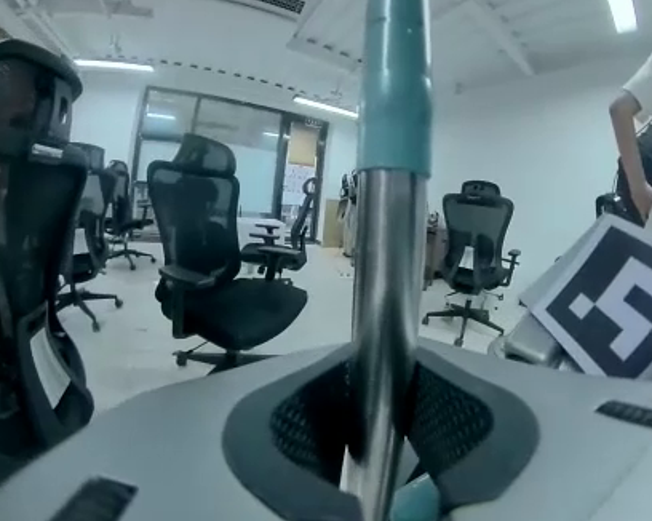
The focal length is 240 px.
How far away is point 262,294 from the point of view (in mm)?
1138

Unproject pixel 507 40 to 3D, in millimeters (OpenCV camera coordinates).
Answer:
(1678, -2100, 1313)

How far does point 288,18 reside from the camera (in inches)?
61.39

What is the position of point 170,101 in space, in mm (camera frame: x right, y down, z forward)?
(-2744, -2515, 3289)

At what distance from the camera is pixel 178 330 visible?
2.785 ft

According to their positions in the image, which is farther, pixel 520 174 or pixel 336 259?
pixel 336 259

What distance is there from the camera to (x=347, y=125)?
14.517ft

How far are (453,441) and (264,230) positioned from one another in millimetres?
2456

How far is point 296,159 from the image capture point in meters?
4.549

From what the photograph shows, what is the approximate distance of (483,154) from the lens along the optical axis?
8.183 ft

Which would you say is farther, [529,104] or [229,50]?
[229,50]

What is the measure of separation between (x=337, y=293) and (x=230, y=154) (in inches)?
68.64

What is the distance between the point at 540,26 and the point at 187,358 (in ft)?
12.951

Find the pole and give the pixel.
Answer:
(384, 283)

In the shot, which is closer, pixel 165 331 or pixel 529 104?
pixel 165 331

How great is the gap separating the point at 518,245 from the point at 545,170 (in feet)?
3.078

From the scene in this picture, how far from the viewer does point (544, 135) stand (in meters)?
1.782

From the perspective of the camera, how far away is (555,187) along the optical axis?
180.2 centimetres
